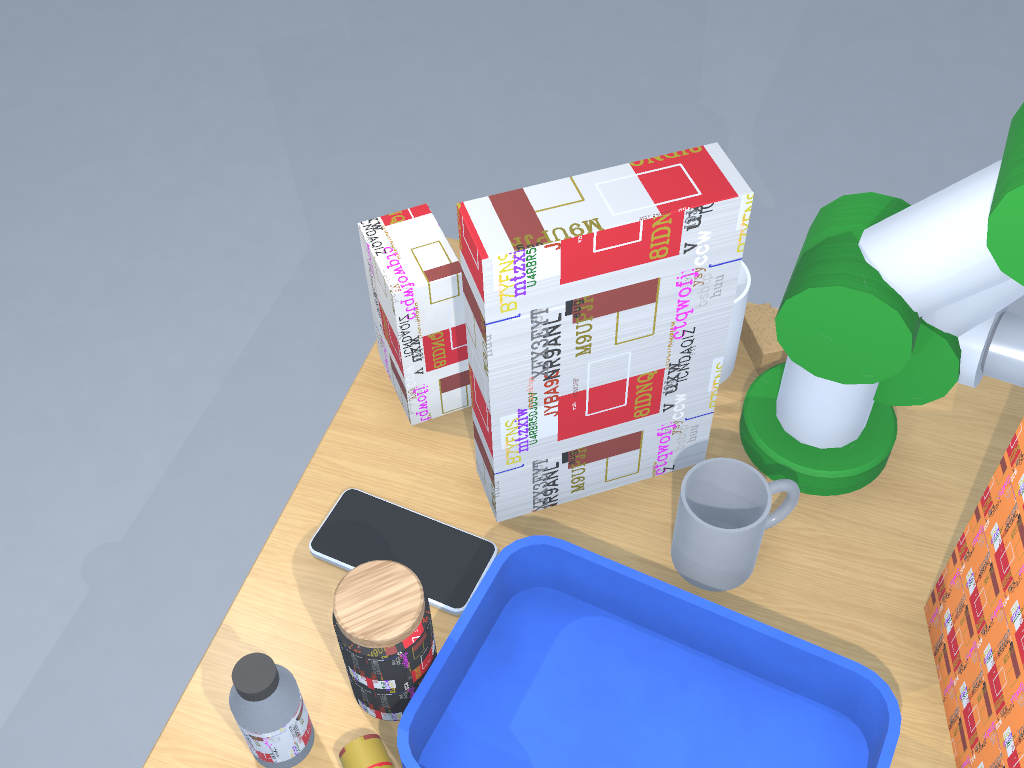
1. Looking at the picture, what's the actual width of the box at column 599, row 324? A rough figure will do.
Around 20 centimetres, I'd say.
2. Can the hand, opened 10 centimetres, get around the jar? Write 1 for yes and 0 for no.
1
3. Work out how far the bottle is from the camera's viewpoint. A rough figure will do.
I'd say 78 centimetres.
